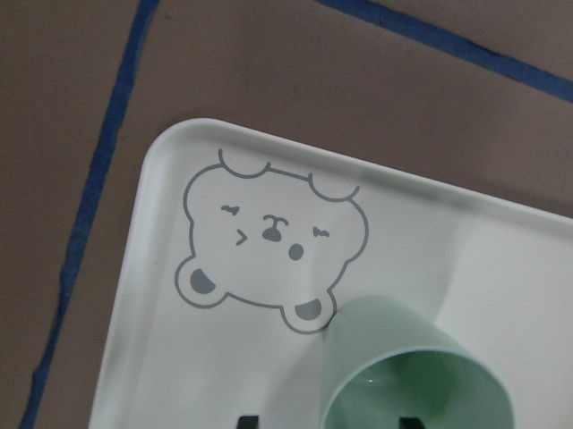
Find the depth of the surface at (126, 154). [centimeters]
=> 22.3
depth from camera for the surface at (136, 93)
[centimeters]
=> 21.8
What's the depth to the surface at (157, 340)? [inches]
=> 9.4
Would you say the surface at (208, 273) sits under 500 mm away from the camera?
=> Yes.
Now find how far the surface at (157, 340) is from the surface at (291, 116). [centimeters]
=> 14.7
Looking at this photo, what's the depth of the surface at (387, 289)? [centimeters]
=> 23.5
